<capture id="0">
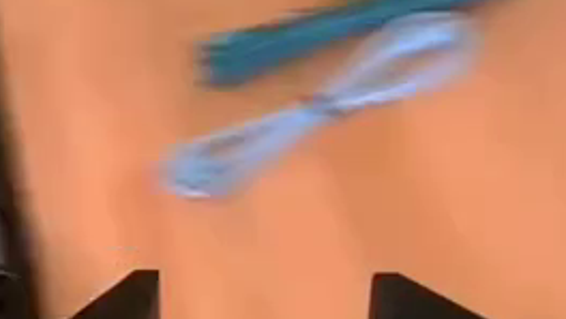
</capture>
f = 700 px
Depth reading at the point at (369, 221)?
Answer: ~33.0cm
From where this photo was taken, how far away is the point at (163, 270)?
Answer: ~36.7cm
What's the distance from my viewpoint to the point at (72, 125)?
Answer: ~42.3cm
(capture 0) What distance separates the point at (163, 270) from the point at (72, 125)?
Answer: ~11.9cm
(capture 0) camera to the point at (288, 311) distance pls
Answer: ~33.3cm
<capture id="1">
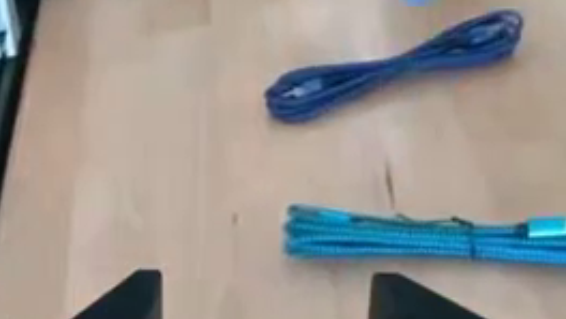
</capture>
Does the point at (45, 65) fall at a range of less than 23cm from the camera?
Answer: nope
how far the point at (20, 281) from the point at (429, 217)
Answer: ~22.2cm
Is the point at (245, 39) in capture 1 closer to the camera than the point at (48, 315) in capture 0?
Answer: nope
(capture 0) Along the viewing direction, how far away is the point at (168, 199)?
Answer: ~37.8cm
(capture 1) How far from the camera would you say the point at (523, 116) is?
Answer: ~41.8cm
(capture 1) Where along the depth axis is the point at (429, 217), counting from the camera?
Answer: ~37.3cm
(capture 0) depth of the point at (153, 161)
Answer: ~39.0cm
